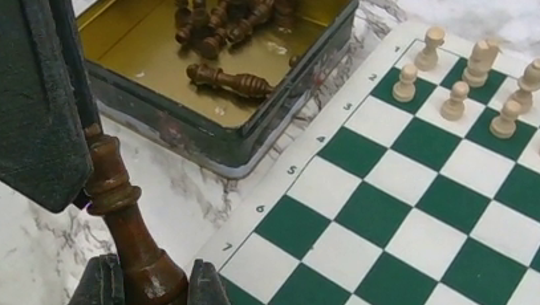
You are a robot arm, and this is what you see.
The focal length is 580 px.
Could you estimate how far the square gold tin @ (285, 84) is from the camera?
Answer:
0.397 m
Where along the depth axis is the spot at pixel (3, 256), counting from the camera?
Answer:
0.365 m
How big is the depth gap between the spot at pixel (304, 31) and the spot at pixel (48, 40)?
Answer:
0.384 m
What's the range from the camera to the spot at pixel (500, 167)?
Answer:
0.414 m
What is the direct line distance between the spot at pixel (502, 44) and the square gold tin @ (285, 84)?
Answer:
0.198 m
